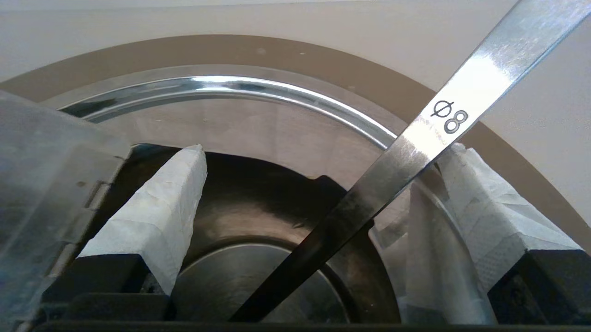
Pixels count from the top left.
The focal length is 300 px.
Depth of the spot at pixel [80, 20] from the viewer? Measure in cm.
20.4 centimetres from the camera.

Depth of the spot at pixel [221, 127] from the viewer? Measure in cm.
17.4 centimetres from the camera.

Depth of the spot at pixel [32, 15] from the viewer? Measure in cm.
20.3 centimetres from the camera.

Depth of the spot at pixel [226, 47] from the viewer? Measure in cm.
20.1 centimetres from the camera.

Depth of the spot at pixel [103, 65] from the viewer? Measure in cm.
18.4 centimetres from the camera.

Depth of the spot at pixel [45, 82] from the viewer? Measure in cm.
17.4 centimetres from the camera.

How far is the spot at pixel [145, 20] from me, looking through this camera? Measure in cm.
Roughly 20.6 centimetres from the viewpoint.

